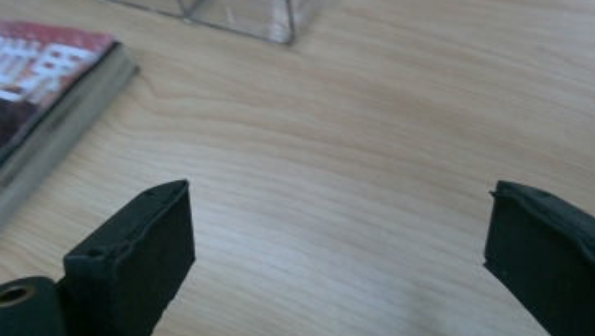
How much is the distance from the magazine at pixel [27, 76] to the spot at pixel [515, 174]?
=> ~259 millimetres
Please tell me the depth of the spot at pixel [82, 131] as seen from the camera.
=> ~195 millimetres
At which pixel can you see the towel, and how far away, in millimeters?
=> I can't find the towel in this picture.
